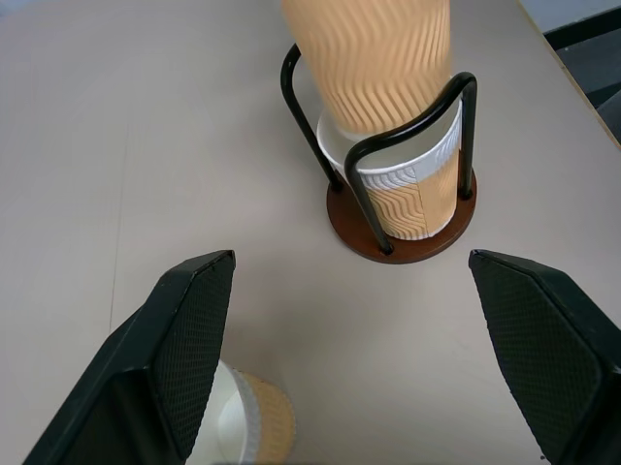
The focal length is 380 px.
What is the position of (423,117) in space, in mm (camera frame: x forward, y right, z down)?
(150, 44, -46)

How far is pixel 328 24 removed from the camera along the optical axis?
128 mm

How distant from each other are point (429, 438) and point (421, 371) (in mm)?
36

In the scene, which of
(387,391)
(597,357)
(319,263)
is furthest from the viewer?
(319,263)

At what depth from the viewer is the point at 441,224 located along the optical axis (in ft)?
0.780

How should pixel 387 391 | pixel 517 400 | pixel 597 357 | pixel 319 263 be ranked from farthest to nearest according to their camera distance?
1. pixel 319 263
2. pixel 387 391
3. pixel 517 400
4. pixel 597 357

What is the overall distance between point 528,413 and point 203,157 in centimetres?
32.5

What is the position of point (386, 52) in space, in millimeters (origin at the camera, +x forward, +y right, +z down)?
(134, 27, -64)

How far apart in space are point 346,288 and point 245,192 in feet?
0.397

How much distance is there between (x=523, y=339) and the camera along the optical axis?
79 mm

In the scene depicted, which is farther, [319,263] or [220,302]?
[319,263]

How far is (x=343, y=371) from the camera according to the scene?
24.0 centimetres

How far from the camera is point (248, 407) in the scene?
0.587ft

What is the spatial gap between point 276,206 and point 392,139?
6.29 inches

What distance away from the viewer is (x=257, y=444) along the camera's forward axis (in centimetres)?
17.8

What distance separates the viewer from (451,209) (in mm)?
232

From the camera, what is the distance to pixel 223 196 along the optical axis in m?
0.323

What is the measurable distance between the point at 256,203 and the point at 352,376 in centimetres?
15.0

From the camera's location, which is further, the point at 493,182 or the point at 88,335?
the point at 88,335

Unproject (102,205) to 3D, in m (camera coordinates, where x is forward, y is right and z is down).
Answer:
(0.366, -0.201, -0.027)

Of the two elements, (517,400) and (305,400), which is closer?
(517,400)

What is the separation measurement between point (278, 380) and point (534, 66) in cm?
29.6

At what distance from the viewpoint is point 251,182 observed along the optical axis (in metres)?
0.319
